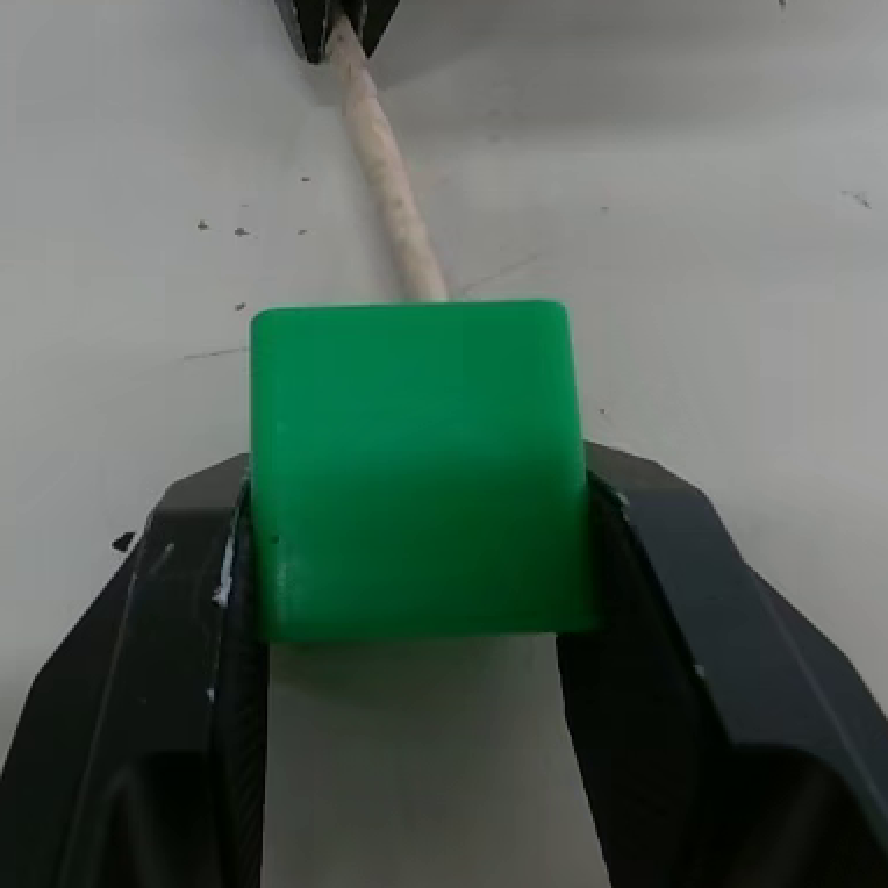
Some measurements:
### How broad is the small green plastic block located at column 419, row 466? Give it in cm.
about 2.9 centimetres

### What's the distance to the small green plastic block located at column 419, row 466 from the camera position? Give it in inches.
about 3.1 inches

